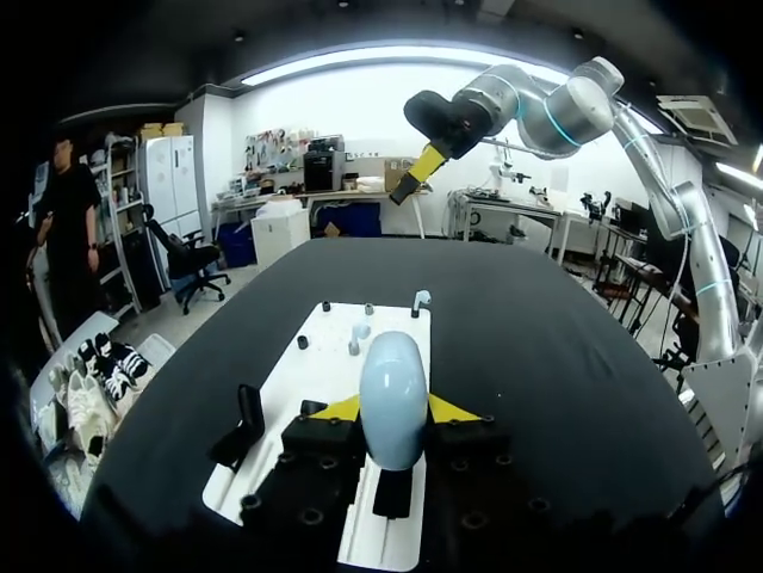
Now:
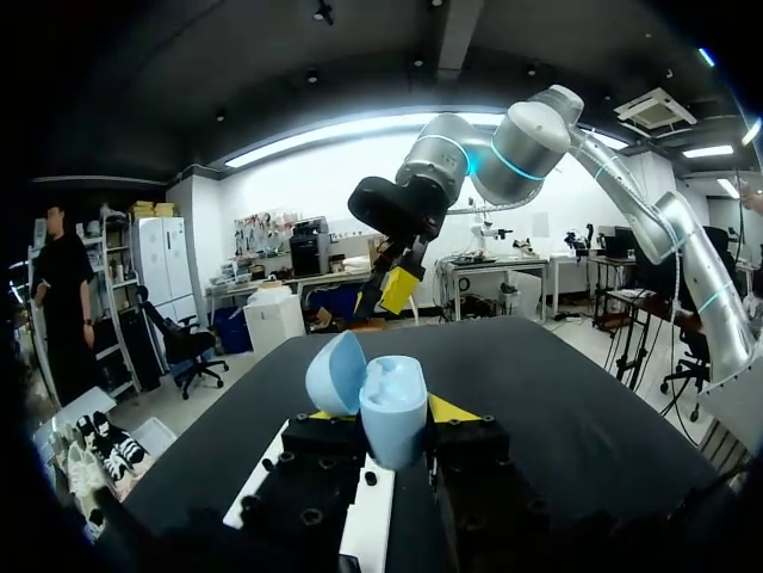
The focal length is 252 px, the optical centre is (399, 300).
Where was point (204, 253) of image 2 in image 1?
[212, 169]
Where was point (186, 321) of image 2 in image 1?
[191, 236]
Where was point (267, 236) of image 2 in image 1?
[280, 152]
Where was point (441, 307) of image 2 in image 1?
[449, 237]
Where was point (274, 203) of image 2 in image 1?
[290, 119]
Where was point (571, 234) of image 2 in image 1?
[588, 196]
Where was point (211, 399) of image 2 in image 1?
[211, 312]
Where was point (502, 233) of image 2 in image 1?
[520, 177]
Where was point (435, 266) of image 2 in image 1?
[448, 197]
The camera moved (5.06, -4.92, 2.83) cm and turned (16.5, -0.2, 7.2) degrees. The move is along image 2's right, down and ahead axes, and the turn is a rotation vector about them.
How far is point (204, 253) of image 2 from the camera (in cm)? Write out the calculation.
In image 1: (212, 169)
Lens distortion: too large to triangulate
Depth ≈ 274.7 cm
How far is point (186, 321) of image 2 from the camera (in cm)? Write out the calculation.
In image 1: (191, 236)
Lens distortion: too large to triangulate
Depth ≈ 192.9 cm
